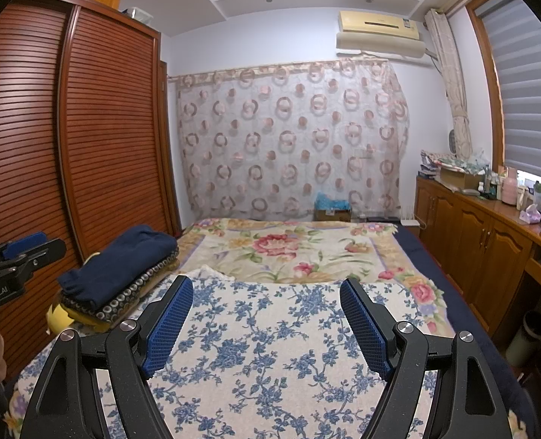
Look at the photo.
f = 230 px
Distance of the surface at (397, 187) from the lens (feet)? ~6.5 ft
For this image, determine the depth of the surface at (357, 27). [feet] ~4.7 ft
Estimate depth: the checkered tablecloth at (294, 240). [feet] not in this picture
